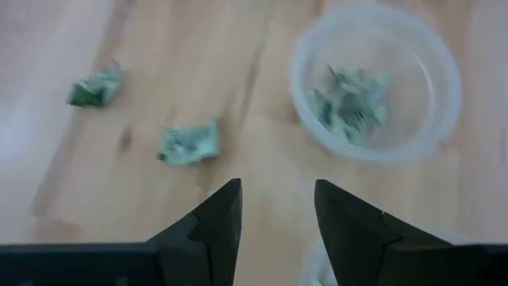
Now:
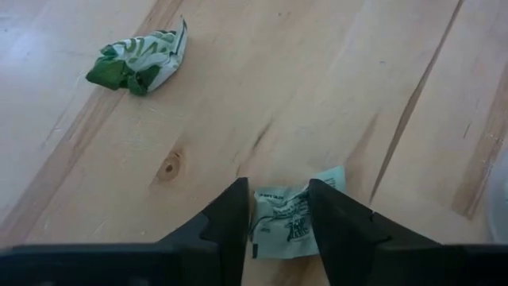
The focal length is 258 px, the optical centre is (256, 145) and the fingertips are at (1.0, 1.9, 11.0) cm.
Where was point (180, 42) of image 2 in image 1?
[117, 73]
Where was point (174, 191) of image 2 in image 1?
[129, 153]
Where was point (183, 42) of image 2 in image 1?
[119, 73]
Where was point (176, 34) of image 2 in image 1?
[113, 70]
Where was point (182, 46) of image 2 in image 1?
[119, 75]
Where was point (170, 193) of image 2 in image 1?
[128, 153]
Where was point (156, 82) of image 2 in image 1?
[107, 97]
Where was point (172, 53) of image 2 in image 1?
[114, 80]
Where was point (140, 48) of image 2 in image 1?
[95, 81]
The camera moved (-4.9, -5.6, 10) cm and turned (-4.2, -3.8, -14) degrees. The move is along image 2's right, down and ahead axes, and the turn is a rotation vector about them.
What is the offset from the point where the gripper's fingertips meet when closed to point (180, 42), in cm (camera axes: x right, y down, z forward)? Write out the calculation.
Same point in image 1: (117, 73)
Lens distortion: small
Without the rotation = (117, 73) rotated by (4.2, 3.8, 14) degrees = (158, 25)
Parallax in x = 158 - 180 = -22 px
Pixels from centre = 158 - 256 = -98 px
Depth = (focal length × move right - pixels from centre × move ahead) / parallax = (258 × (-4.9) - (-98) × 10) / (-22) = (-1264.2 - (-980)) / (-22) = -284.2 / (-22) = 12.9 cm
Right of the camera = (x - centre x) × depth / focal length = (180 - 256) × 12.9 / 258 = -3.8 cm
Down from the camera = (y - centre y) × depth / focal length = (42 - 145) × 12.9 / 258 = -5.2 cm
From the fingertips = (right, down, depth) - fingertips = (-3.8, -5.2, 12.9) - (1.0, 1.9, 11.0) = (-4.8, -7.1, 1.9) cm
If I closed now, would that point be between the fingertips? no
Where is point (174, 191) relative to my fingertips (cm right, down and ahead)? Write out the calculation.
Same point in image 1: (129, 153)
Lens distortion: small
Without the rotation = (129, 153) rotated by (4.2, 3.8, 14) degrees = (153, 106)
Parallax in y = 106 - 191 = -85 px
Pixels from centre = 106 - 145 = -39 px
Depth = (focal length × move down - pixels from centre × move ahead) / parallax = (258 × (-5.6) - (-39) × 10) / (-85) = (-1444.8 - (-390)) / (-85) = -1054.8 / (-85) = 12.4 cm
Right of the camera = (x - centre x) × depth / focal length = (174 - 256) × 12.4 / 258 = -3.9 cm
Down from the camera = (y - centre y) × depth / focal length = (191 - 145) × 12.4 / 258 = 2.2 cm
From the fingertips = (right, down, depth) - fingertips = (-3.9, 2.2, 12.4) - (1.0, 1.9, 11.0) = (-4.9, 0.3, 1.4) cm
If I closed now, would that point be between the fingertips? maybe
